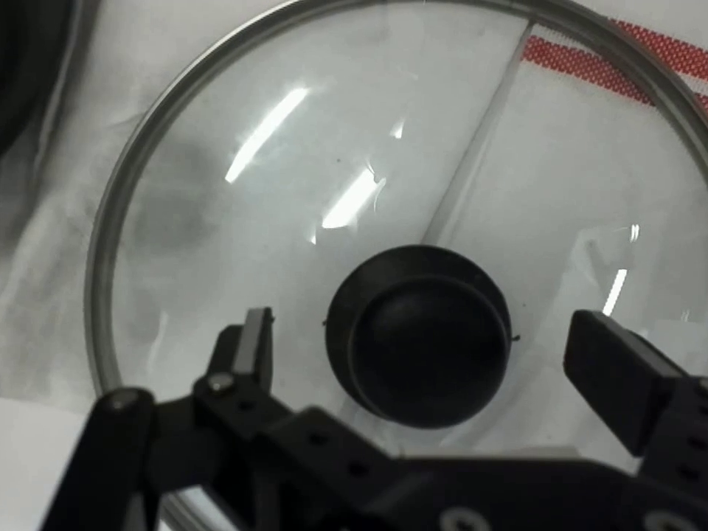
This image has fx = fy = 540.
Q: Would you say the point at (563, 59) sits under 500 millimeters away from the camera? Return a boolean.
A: True
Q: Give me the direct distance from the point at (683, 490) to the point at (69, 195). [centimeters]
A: 21.0 centimeters
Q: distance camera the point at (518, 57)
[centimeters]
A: 20.3 centimeters
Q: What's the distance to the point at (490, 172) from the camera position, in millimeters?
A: 206 millimeters
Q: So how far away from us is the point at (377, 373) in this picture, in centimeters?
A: 15.8 centimeters
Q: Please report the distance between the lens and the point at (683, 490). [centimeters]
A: 8.4 centimeters
